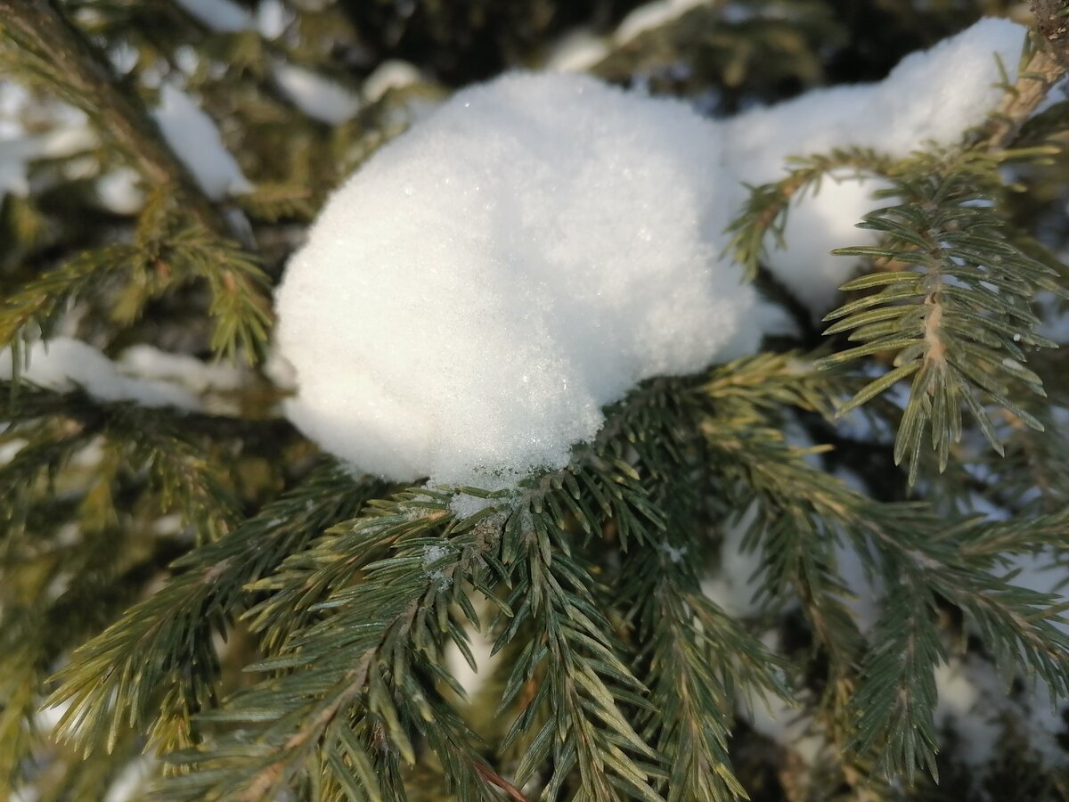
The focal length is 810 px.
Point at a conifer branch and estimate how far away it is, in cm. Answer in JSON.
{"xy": [189, 624], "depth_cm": 17.0}
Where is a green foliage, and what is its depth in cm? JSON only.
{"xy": [945, 303], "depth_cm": 14.7}
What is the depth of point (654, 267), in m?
0.199
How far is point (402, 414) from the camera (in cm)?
18.8
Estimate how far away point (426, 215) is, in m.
0.190
